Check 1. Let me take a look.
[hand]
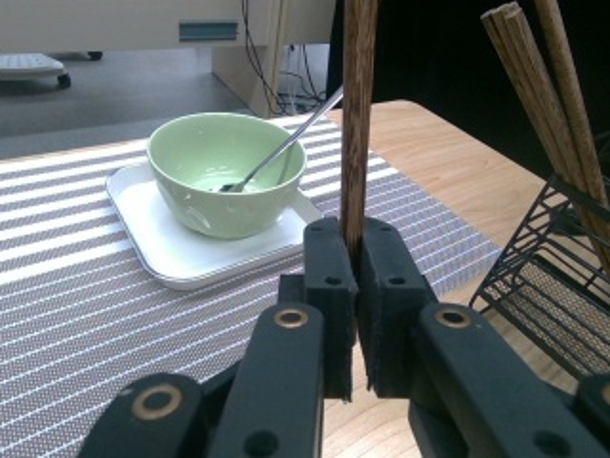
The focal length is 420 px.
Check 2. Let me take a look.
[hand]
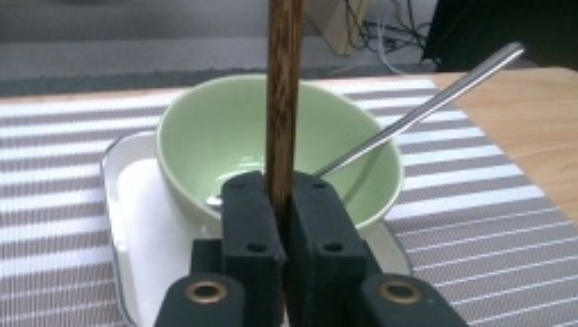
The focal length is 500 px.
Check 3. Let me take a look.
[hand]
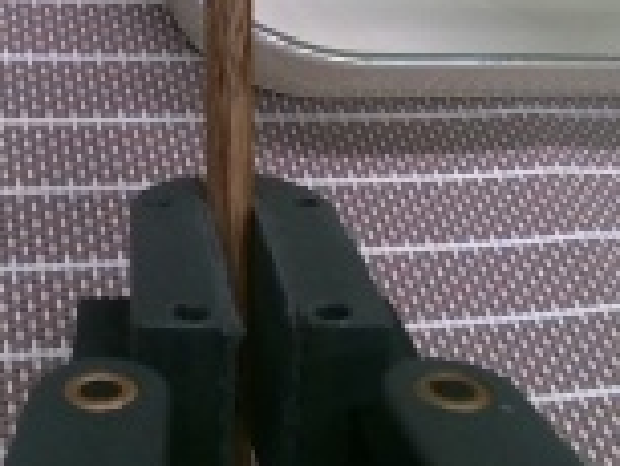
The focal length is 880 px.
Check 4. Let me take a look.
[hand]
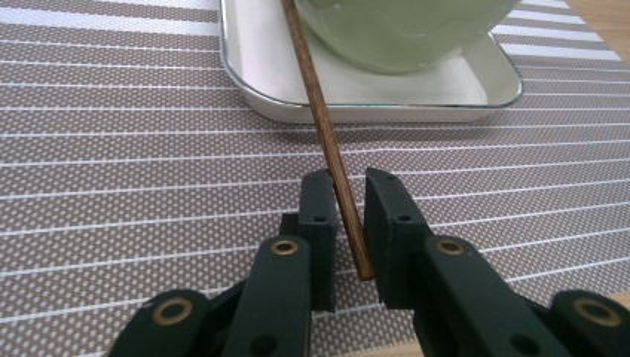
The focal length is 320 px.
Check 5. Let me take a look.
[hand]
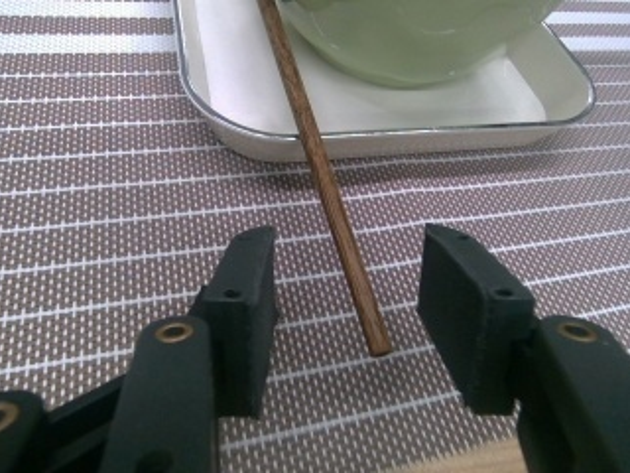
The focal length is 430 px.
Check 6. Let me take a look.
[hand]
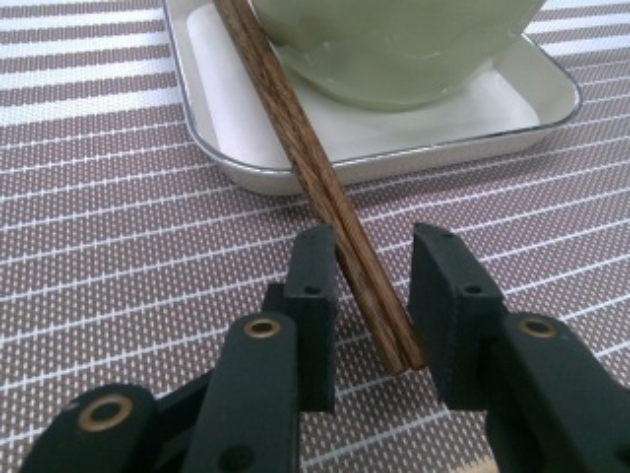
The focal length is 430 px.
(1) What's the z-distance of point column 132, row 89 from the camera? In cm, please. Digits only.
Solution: 17.6
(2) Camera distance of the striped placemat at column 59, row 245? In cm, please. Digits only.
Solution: 13.0
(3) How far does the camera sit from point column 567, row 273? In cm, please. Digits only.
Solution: 13.6
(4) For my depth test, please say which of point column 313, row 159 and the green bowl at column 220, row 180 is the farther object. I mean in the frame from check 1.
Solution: point column 313, row 159
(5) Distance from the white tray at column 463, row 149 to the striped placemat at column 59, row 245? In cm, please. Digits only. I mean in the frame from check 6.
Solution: 13.4
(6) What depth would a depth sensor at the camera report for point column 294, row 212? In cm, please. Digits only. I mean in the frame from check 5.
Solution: 13.2
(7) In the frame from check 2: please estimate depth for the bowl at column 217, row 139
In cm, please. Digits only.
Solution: 28.4
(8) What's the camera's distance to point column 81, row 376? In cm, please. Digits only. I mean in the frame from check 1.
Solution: 23.5
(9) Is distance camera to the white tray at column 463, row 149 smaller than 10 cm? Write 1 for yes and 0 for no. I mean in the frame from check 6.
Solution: 0
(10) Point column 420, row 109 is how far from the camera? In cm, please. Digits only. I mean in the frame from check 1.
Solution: 62.3
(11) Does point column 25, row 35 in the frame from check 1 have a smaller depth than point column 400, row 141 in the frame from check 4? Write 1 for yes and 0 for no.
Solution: 0
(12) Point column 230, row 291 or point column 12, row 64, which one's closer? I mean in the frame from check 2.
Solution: point column 230, row 291
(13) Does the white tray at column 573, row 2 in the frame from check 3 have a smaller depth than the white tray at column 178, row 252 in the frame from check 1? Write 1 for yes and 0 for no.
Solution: 1
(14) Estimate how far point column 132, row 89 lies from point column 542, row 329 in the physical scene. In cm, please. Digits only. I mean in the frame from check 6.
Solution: 17.2
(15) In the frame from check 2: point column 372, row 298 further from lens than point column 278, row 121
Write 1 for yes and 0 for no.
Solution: 0
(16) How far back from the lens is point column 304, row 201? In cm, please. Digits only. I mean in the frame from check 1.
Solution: 37.0
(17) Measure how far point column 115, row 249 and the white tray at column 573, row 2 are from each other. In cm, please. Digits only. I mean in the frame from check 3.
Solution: 10.8
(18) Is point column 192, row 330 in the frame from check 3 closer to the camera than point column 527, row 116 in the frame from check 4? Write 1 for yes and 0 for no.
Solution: 1
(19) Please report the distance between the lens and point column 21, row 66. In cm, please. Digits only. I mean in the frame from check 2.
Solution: 133.3
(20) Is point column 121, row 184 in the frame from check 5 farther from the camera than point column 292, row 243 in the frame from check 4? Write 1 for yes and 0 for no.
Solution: 1
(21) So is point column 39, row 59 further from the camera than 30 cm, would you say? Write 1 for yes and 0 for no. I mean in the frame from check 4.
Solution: 0
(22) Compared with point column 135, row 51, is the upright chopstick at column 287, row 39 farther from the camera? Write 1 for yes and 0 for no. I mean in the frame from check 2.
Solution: 0
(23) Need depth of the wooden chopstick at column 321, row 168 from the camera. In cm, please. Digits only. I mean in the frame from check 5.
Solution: 11.2
